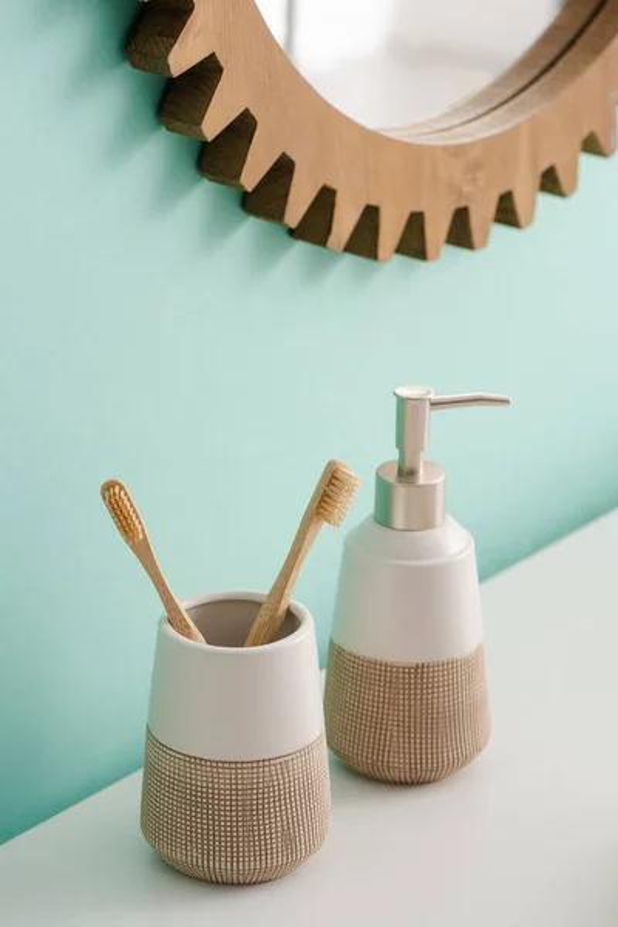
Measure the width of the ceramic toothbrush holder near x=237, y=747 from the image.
73mm.
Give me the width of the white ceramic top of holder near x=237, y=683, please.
69mm.
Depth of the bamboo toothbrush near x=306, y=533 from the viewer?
855mm.
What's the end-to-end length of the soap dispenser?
181mm.
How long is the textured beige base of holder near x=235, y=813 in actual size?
77mm.
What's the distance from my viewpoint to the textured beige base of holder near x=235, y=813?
821mm.
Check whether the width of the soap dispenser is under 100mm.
Yep.
